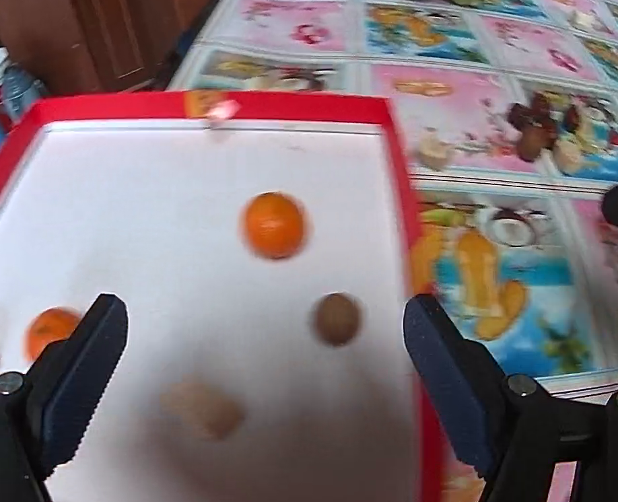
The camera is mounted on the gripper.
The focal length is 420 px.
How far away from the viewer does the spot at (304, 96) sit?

25.6 cm

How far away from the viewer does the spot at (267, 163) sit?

25.5 cm

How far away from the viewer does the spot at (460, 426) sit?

8.0 cm

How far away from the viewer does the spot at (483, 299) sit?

21.3 cm

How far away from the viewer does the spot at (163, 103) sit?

25.8 cm

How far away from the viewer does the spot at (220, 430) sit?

15.9 cm

